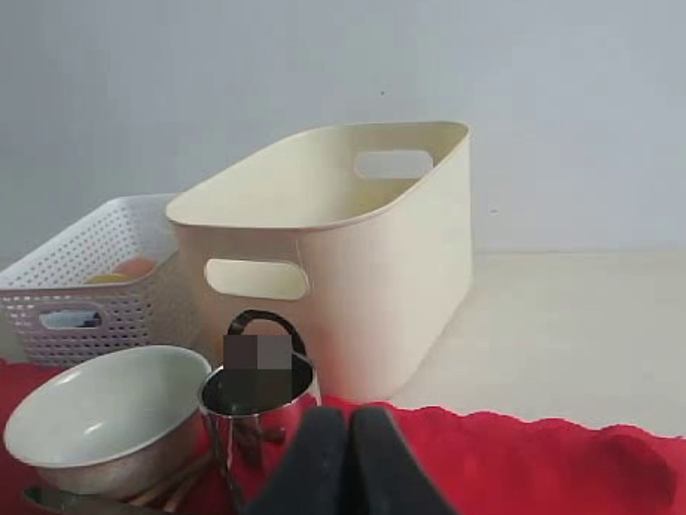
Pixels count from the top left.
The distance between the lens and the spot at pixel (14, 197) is 78.5 cm.
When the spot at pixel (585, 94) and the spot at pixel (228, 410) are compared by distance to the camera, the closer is the spot at pixel (228, 410).
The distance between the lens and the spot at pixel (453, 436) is 40.4 cm.
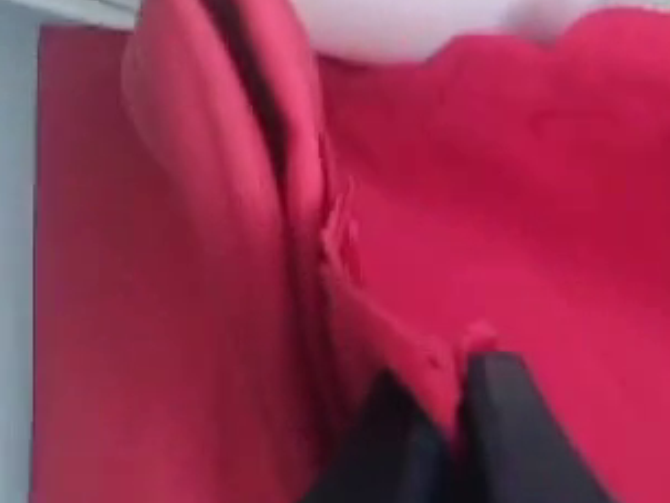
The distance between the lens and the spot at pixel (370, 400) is 10.5 cm.
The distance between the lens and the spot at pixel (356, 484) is 9.0 cm.
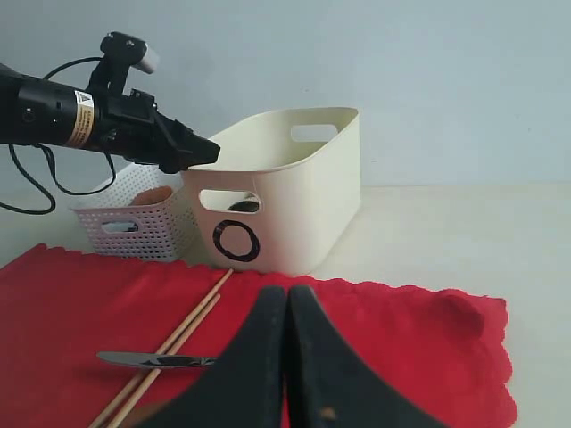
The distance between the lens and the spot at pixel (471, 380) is 31.6 cm.
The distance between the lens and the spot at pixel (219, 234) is 47.9 cm.
